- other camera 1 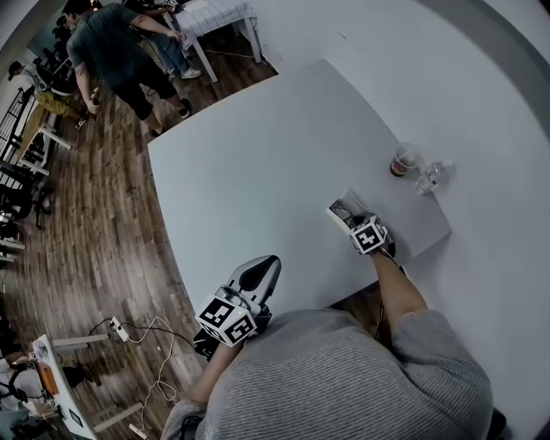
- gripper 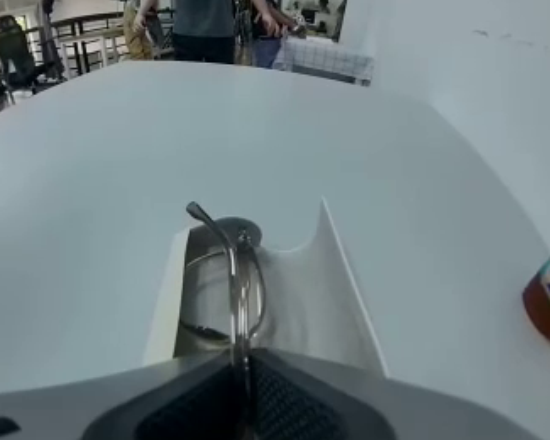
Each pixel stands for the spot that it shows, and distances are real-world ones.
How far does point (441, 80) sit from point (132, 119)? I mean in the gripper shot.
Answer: The Euclidean distance from point (132, 119) to point (441, 80) measures 80.0 cm.
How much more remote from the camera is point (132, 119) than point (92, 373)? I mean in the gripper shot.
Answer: Subtracting the depth of point (92, 373) from that of point (132, 119) gives 24.2 cm.
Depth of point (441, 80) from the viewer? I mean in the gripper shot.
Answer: Point (441, 80) is at a depth of 63.3 cm.
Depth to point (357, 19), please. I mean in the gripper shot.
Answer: The z-distance from the camera to point (357, 19) is 211.2 cm.
